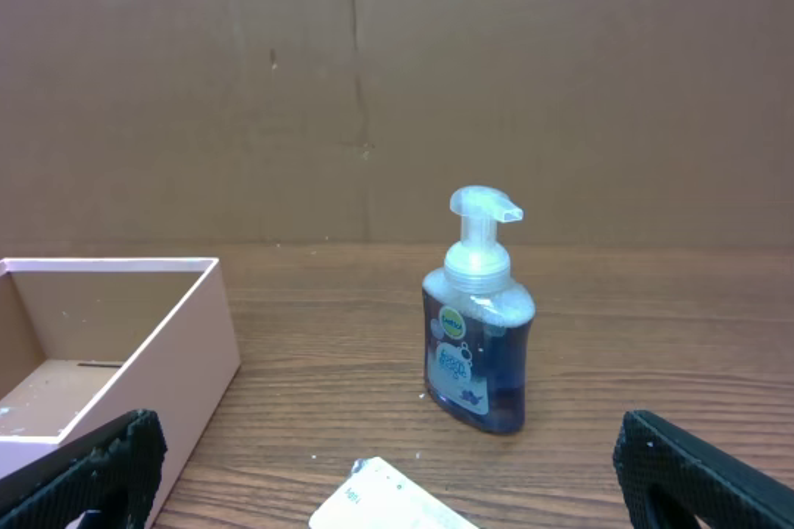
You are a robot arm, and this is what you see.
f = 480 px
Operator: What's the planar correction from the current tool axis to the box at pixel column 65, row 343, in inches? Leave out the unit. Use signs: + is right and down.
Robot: -11.3, 6.8
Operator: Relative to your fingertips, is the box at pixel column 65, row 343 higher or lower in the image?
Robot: higher
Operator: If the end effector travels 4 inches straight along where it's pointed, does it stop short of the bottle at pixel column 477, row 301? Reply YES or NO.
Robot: YES
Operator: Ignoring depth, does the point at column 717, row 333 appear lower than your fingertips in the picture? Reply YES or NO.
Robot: NO
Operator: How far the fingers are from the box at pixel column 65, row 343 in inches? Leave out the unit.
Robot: 17.3
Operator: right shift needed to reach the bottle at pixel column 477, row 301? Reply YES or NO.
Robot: YES
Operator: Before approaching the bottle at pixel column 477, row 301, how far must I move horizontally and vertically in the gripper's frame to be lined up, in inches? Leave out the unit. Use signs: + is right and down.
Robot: 2.3, 3.1
